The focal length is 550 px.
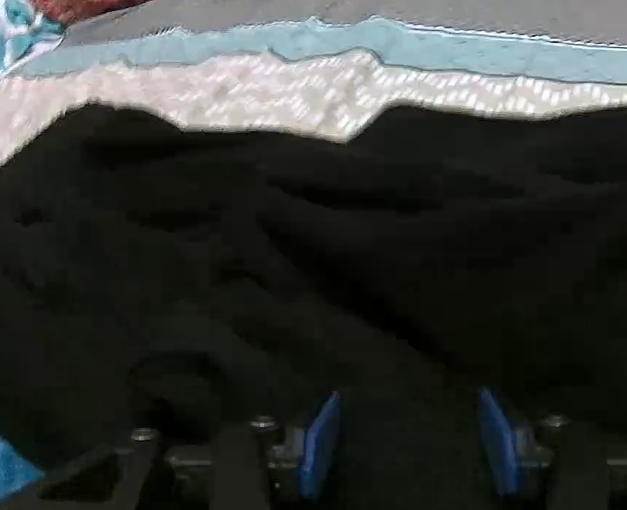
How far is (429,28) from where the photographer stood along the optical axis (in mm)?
413

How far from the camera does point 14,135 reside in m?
0.440

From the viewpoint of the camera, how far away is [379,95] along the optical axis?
0.336m

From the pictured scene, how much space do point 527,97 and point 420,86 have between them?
0.226ft

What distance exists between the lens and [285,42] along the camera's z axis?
44.8 centimetres

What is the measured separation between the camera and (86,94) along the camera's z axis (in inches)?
18.46

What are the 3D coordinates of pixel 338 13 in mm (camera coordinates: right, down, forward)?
(16, -228, 482)

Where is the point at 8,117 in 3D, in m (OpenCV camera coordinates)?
(-0.320, -0.140, 0.488)

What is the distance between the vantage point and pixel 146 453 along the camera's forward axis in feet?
0.272

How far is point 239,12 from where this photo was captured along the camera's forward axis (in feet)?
1.732

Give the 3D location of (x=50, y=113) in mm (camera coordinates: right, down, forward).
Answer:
(-251, -131, 458)

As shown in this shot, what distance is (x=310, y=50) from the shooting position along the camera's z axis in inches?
16.55

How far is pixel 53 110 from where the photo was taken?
18.14 inches
